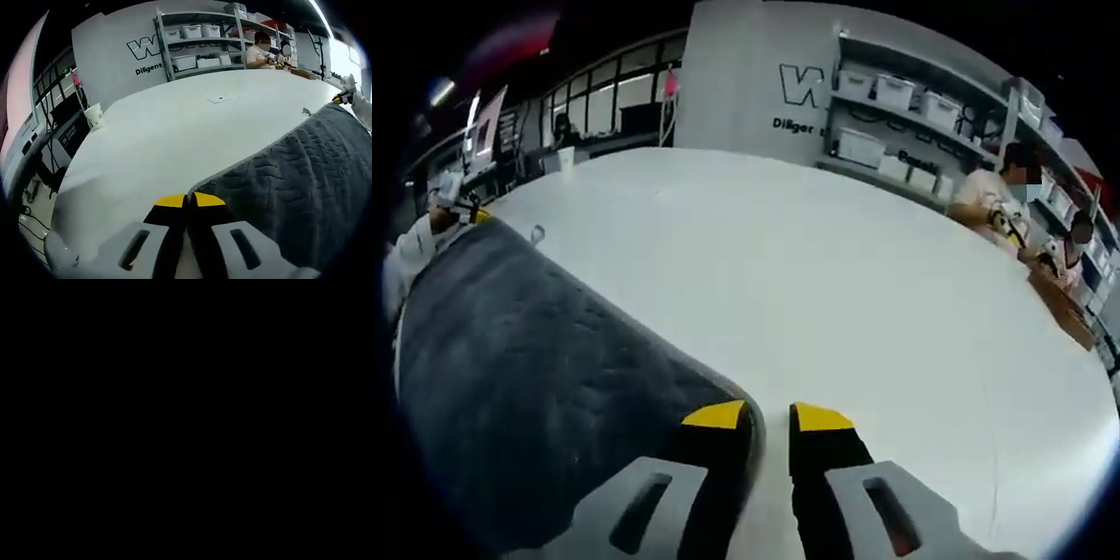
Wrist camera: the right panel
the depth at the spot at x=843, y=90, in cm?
141.2 cm.
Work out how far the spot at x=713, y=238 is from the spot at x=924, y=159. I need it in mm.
2574 mm.
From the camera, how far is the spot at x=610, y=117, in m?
2.976 m.
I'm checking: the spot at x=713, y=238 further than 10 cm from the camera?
Yes.
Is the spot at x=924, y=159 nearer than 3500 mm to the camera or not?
Yes.
